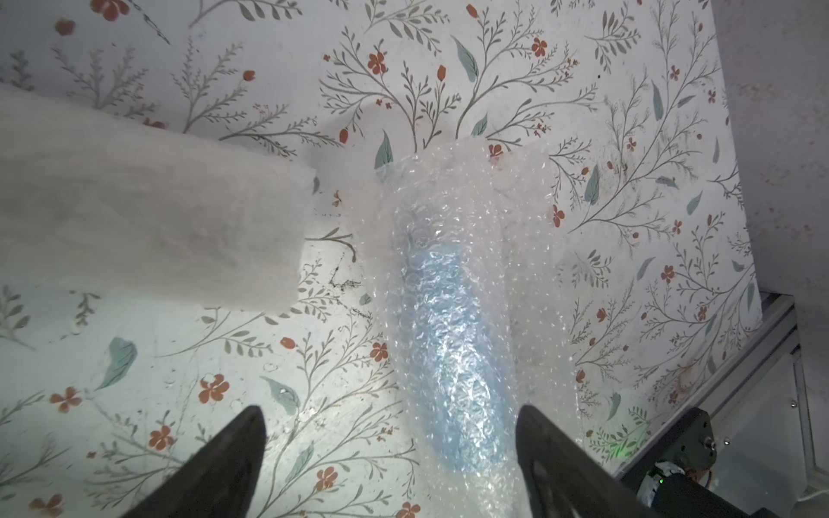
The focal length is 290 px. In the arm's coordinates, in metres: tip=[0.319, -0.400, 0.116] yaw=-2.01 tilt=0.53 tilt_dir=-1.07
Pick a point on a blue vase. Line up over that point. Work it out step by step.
Blue vase: pixel (452, 359)
Going straight down, the gripper lands at: (342, 329)
Gap right in the picture ≈ 0.060 m
Gap up in the picture ≈ -0.013 m
Picture right, in the arm's axes = (cos(yaw), sin(yaw)) = (cos(-2.01), sin(-2.01)) = (-0.425, -0.905)
Picture up, in the arm's axes = (-sin(yaw), cos(yaw)) = (0.905, -0.425)
Move = gap right × picture right + gap up × picture up = 0.060 × (-0.425, -0.905) + (-0.013) × (0.905, -0.425) = (-0.037, -0.049) m
Target = tip + move = (0.319, -0.400) + (-0.037, -0.049) = (0.282, -0.449) m
Length of the move = √((-0.037)² + (-0.049)²) = 0.061 m
Lined up to begin with (within 0.02 m)? 0.061 ≥ 0.02, so no
